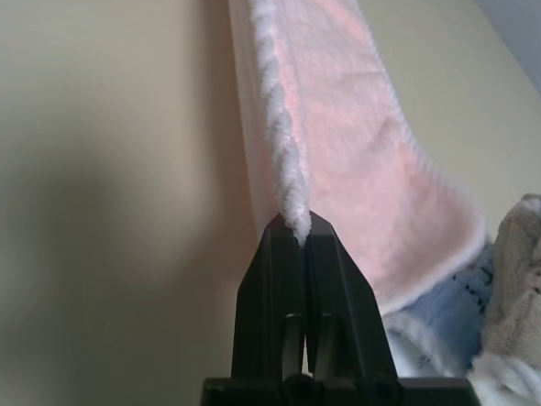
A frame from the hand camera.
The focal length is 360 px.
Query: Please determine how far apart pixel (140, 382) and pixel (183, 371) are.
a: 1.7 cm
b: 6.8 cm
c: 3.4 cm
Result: a
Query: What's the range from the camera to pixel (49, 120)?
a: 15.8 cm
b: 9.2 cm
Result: a
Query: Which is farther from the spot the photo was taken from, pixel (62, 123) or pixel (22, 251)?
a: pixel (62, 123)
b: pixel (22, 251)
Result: a
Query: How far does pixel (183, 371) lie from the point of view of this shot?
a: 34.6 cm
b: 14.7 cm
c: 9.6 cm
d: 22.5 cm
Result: b
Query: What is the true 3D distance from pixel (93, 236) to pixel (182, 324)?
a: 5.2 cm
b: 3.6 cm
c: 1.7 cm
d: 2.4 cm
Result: a
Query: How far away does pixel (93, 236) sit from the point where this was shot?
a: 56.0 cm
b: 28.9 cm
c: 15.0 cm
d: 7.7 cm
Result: c
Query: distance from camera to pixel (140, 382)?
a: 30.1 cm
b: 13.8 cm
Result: b
